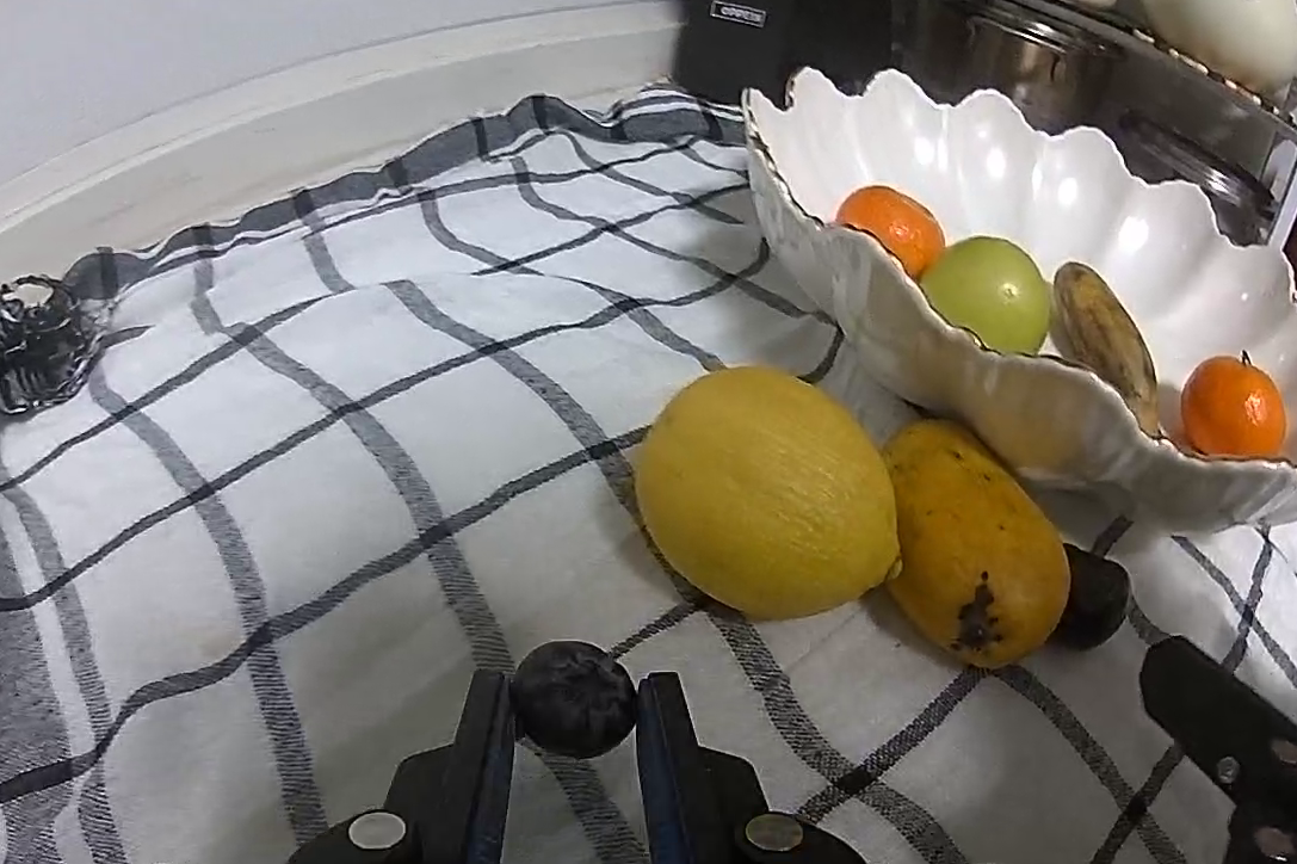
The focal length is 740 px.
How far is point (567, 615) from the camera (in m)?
0.178
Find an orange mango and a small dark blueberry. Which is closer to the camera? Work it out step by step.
Orange mango: at (977, 545), depth ≈ 14.9 cm
Small dark blueberry: at (578, 713), depth ≈ 11.6 cm
Depths: 11.6 < 14.9
Closer to the camera: small dark blueberry
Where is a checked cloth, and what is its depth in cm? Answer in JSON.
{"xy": [297, 462], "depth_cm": 21.2}
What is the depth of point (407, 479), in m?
0.208
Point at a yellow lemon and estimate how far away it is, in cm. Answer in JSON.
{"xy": [763, 492], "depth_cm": 14.9}
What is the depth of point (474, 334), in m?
0.253
